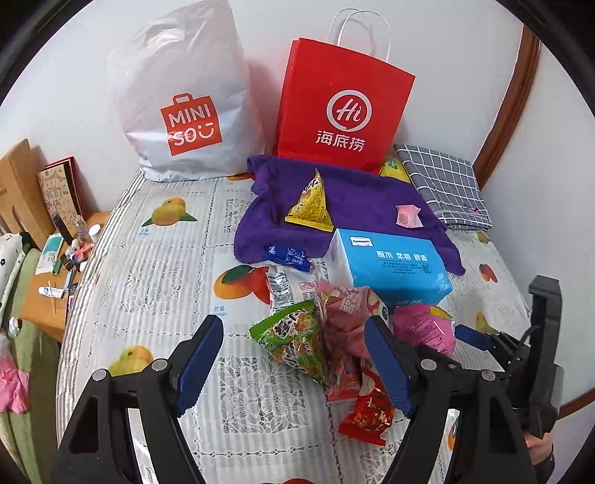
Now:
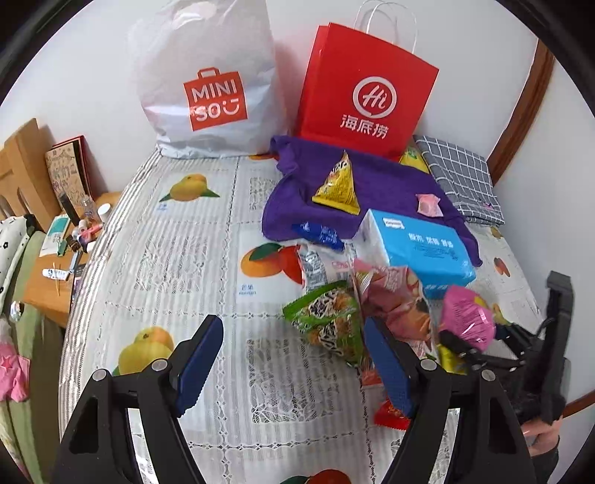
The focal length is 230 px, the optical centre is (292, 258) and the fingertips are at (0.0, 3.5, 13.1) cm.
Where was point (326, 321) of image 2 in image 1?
[288, 341]
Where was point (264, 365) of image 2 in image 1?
[234, 380]
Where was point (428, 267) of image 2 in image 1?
[398, 284]
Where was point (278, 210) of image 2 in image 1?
[248, 234]
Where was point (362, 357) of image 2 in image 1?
[326, 375]
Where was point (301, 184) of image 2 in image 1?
[273, 205]
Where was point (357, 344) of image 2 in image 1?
[318, 363]
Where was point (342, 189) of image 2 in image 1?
[313, 208]
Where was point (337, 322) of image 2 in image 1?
[296, 343]
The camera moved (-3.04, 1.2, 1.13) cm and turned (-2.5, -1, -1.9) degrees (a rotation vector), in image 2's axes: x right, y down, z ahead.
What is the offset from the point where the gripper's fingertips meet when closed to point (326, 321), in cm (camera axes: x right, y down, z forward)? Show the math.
In image 1: (288, 341)
Lens distortion: small
With the camera's turn undone = (288, 341) rotated by (2.5, 1, 1.9) degrees = (289, 330)
Parallax in x = 289 − 326 = -37 px
Pixels from centre = 289 − 292 = -3 px
Depth = (focal length × move right − pixels from centre × move ahead) ÷ parallax = (230 × (-3.04) − (-3) × 1.13) ÷ (-37) = (-699.2 − (-3.39)) ÷ (-37) = -695.81 ÷ (-37) = 18.8 cm
Right of the camera ≈ 2.9 cm
Down from the camera ≈ 5.3 cm
From the fingertips = (right, down, depth) − fingertips = (2.9, 5.3, 18.8) − (0.0, 3.5, 13.1) = (2.9, 1.8, 5.7) cm
Would the fingertips close on that exact spot? no
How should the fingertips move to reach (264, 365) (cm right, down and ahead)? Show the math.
In image 1: (234, 380)
Lens distortion: too large to triangulate
Depth ≈ 18.0 cm
Right of the camera ≈ -2.4 cm
Down from the camera ≈ 9.1 cm
From the fingertips = (right, down, depth) − fingertips = (-2.4, 9.1, 18.0) − (0.0, 3.5, 13.1) = (-2.4, 5.6, 4.9) cm
Would the fingertips close on that exact spot? no
